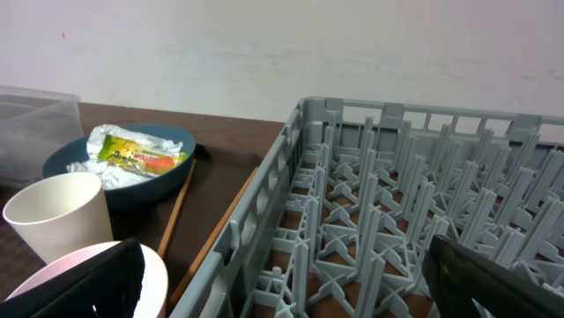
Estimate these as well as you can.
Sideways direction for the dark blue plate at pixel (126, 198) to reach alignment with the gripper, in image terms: right.
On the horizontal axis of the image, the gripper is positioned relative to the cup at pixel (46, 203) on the right.
